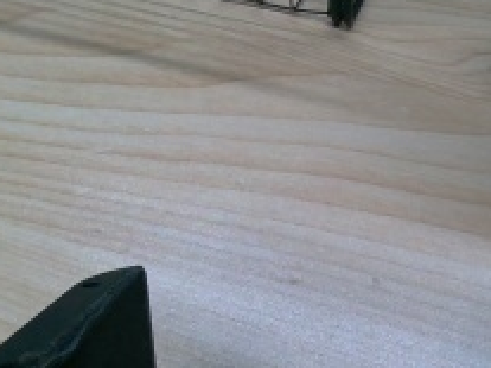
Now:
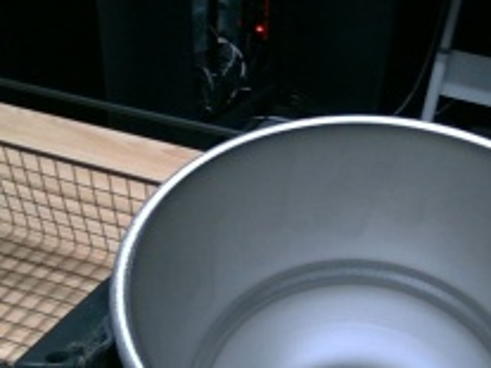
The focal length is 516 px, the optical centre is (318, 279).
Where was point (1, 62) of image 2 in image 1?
out of view
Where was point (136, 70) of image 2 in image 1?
out of view
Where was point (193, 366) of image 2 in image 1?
out of view
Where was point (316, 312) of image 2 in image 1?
out of view
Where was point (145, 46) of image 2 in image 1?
out of view
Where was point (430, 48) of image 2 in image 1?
out of view
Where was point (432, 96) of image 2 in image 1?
out of view
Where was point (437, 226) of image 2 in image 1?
out of view
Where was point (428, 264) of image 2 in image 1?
out of view
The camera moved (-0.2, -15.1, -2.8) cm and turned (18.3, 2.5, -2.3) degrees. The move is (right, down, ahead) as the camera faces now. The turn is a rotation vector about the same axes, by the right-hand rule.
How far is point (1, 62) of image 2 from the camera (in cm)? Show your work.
Same point in image 1: out of view, so can't triangulate
Depth by eye ≈ 117.1 cm
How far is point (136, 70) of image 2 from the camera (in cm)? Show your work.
Same point in image 1: out of view, so can't triangulate
Depth by eye ≈ 149.8 cm
